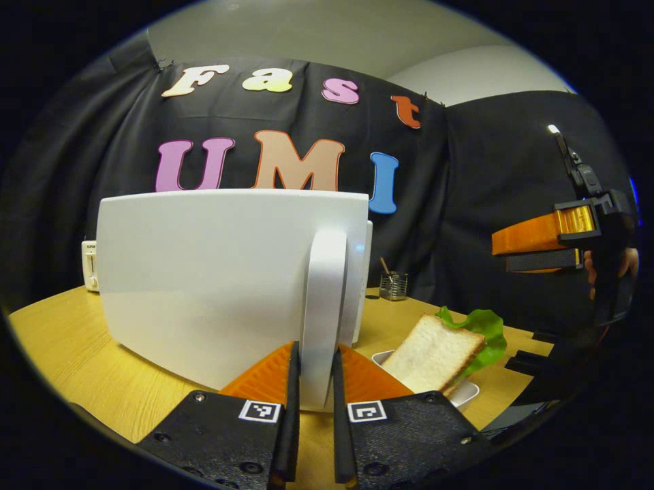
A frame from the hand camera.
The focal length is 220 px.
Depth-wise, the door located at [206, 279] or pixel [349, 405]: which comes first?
pixel [349, 405]

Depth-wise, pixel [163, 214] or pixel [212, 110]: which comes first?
pixel [163, 214]

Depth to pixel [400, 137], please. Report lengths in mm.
875

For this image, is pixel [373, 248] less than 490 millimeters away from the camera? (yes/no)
no

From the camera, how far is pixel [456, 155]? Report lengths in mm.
911

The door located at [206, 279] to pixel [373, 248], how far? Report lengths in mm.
777

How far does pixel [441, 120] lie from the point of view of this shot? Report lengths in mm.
949

